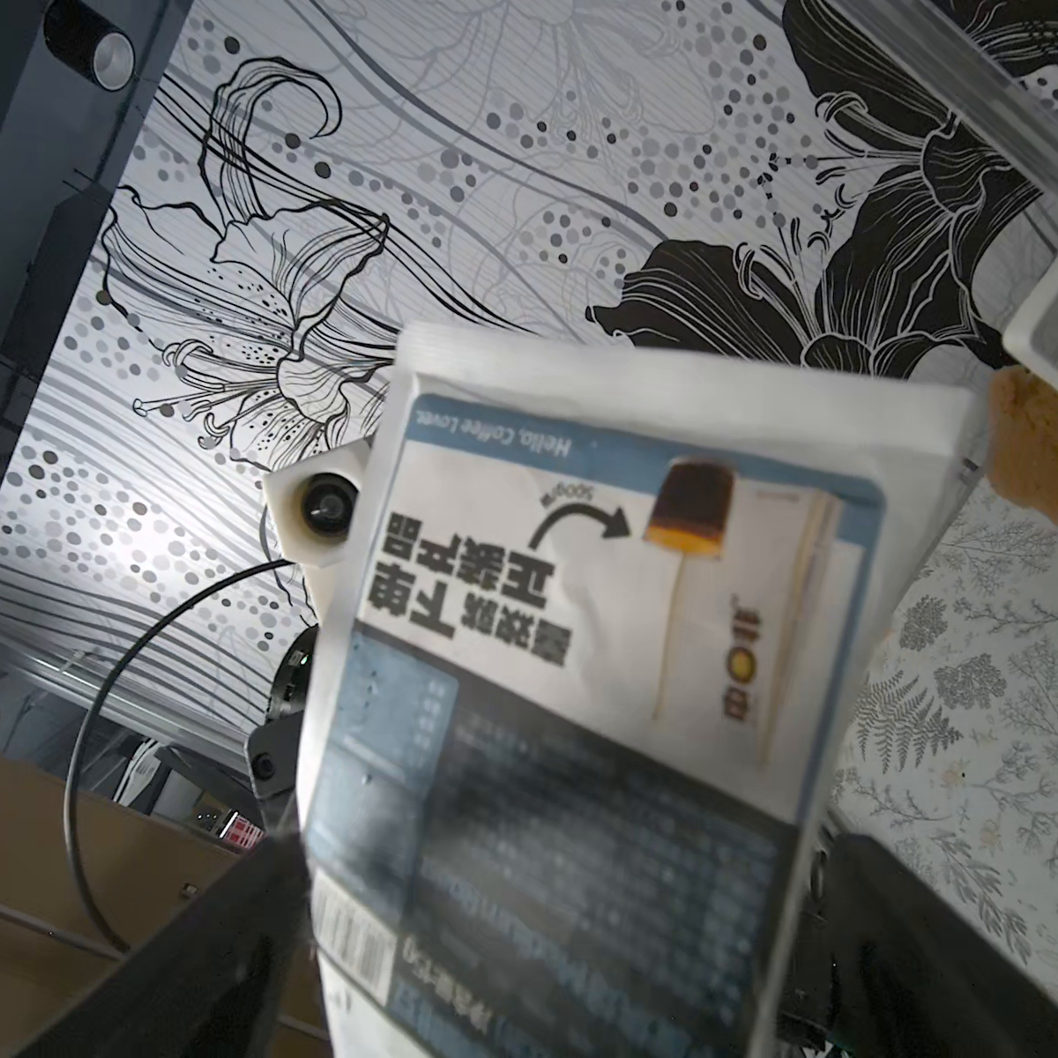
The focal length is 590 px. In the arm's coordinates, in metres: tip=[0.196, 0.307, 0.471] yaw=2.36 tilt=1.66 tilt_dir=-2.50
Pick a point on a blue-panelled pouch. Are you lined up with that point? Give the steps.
Blue-panelled pouch: pixel (607, 695)
Going straight down, the gripper lands at: (568, 867)
Offset right in the picture ≈ 0.029 m
Offset up in the picture ≈ -0.002 m
Picture right, in the arm's axes = (cos(yaw), sin(yaw)) = (cos(2.36), sin(2.36)) = (-0.710, 0.704)
Picture up, in the arm's axes = (-sin(yaw), cos(yaw)) = (-0.704, -0.710)
Move = offset right · picture right + offset up · picture up = 0.029 · (-0.710, 0.704) + (-0.002) · (-0.704, -0.710) = (-0.019, 0.022) m
Goal = tip + move = (0.196, 0.307) + (-0.019, 0.022) = (0.177, 0.329) m
Length of the move = √((-0.019)² + 0.022²) = 0.029 m
Lined up (within 0.02 m)? 0.029 ≥ 0.02, so no
